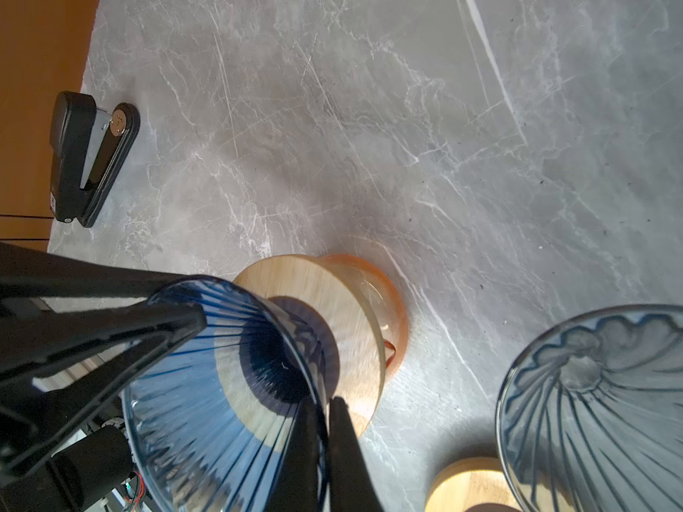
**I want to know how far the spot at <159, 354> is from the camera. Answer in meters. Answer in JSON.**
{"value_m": 0.111}

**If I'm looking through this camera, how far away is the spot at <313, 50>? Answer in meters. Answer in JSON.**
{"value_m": 0.242}

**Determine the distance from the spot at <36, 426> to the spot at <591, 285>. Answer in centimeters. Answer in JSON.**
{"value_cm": 28.3}

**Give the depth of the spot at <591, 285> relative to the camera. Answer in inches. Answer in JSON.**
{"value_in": 7.4}

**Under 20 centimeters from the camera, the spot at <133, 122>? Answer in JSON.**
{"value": false}

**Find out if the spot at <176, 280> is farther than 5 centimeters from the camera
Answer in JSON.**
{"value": true}

